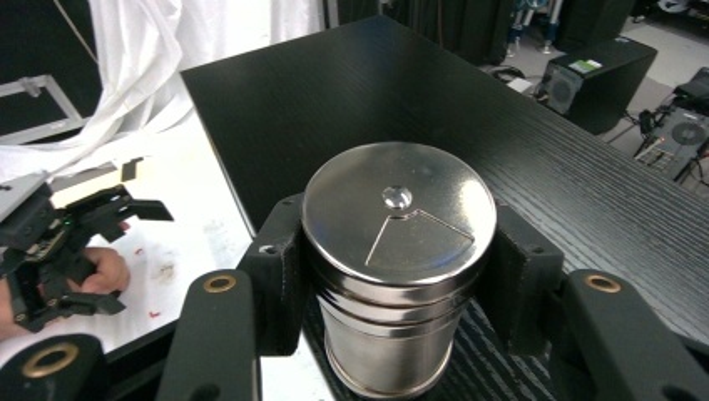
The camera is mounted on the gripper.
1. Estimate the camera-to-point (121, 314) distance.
0.39 m
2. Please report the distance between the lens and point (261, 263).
0.07 m
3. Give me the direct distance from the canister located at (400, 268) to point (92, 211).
0.39 m
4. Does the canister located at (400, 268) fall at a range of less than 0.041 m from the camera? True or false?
False
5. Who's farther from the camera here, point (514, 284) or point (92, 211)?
Point (92, 211)
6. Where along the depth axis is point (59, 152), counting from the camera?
1.57 m
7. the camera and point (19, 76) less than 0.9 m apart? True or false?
False
